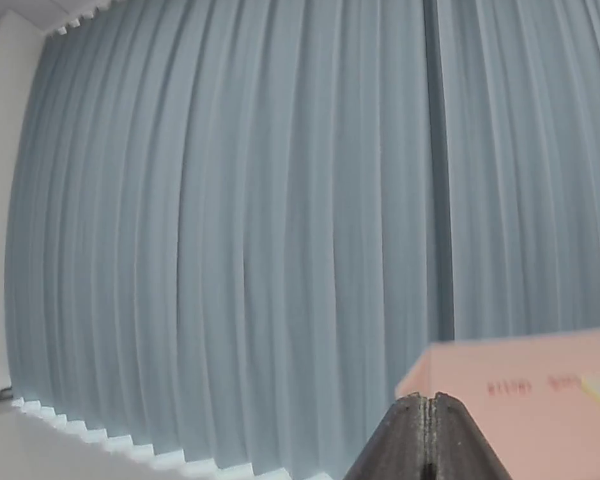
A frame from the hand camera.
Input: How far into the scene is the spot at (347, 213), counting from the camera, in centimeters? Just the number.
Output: 134.7
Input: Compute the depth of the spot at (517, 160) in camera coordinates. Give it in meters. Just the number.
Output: 1.128
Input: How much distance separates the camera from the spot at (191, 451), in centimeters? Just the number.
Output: 155.3
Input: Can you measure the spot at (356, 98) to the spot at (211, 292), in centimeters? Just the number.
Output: 107.4
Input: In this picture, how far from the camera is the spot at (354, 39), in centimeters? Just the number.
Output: 143.1
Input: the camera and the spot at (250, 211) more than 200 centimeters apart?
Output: Nope.
